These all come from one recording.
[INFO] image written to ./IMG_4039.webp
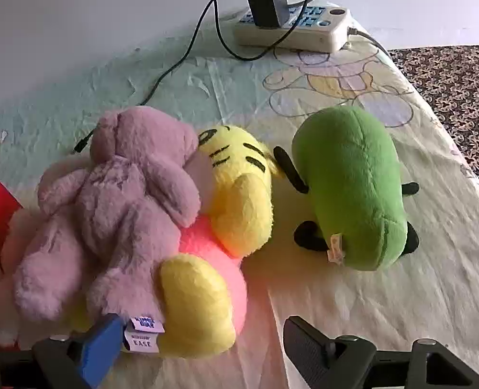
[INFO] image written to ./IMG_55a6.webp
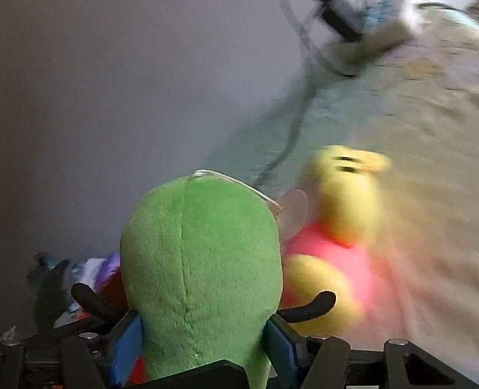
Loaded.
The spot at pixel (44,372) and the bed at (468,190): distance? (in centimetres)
29
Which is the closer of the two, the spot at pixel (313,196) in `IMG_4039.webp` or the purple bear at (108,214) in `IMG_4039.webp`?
purple bear at (108,214) in `IMG_4039.webp`
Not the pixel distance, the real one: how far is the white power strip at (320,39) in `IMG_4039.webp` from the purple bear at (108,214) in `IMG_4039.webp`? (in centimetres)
37
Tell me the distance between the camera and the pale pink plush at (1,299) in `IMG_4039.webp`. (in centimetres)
20
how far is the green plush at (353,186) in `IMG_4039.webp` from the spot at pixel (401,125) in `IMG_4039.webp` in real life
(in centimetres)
16
